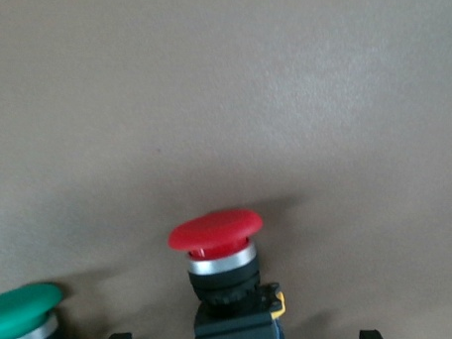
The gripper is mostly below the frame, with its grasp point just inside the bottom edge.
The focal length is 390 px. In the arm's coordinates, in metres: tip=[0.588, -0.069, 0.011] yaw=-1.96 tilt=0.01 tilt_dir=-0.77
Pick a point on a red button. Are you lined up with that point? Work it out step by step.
Red button: at (225, 295)
Spot straight below the gripper: (246, 338)
Error right in the image ≈ -0.008 m
Error up in the image ≈ 0.022 m
Image right, in the arm's axes = (cos(yaw), sin(yaw)) = (cos(-1.96), sin(-1.96)) = (-0.379, -0.925)
Image up, in the arm's axes = (-sin(yaw), cos(yaw)) = (0.925, -0.379)
Move = error right × image right + error up × image up = -0.008 × (-0.379, -0.925) + 0.022 × (0.925, -0.379) = (0.023, -0.001) m
Target = tip + move = (0.588, -0.069) + (0.023, -0.001) = (0.611, -0.070) m
Length of the move = √(0.023² + (-0.001)²) = 0.023 m
Lined up (within 0.02 m)? 0.023 ≥ 0.02, so no
